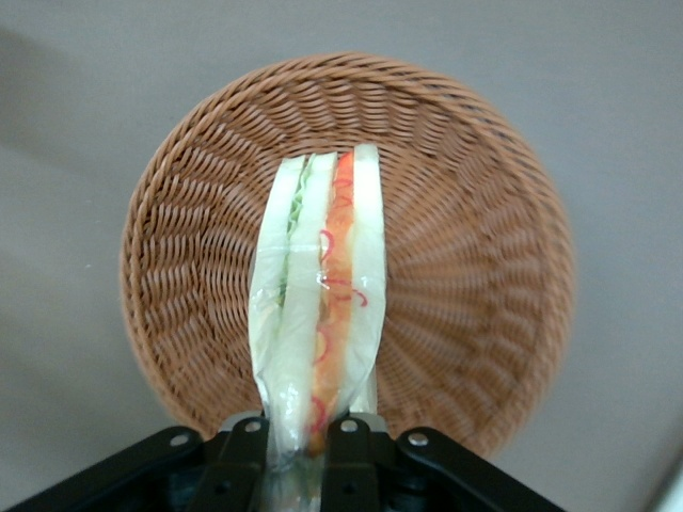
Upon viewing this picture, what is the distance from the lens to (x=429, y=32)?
29.0 cm

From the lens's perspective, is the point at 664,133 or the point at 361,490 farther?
the point at 664,133

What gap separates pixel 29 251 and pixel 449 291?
342mm

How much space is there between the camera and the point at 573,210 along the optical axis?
29.8cm

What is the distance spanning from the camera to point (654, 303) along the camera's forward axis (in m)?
0.30

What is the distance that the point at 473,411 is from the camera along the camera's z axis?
0.28m

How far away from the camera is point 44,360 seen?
0.35 metres

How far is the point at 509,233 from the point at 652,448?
213 mm

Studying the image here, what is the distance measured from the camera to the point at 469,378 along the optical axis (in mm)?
296

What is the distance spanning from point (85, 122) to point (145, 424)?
9.97 inches

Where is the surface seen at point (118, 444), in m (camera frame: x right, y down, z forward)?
(-0.197, 0.160, 0.359)

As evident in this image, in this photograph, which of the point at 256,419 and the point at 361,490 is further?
the point at 256,419

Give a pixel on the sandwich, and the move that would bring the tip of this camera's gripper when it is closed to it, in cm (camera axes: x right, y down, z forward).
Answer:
(321, 309), offset (0.5, -3.6, -2.4)

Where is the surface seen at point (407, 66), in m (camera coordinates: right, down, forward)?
(0.037, -0.114, 0.241)

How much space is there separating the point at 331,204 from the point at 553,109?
21.3 centimetres

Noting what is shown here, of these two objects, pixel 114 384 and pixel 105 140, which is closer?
pixel 105 140

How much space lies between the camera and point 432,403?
0.30 metres

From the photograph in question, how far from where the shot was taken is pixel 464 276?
296mm
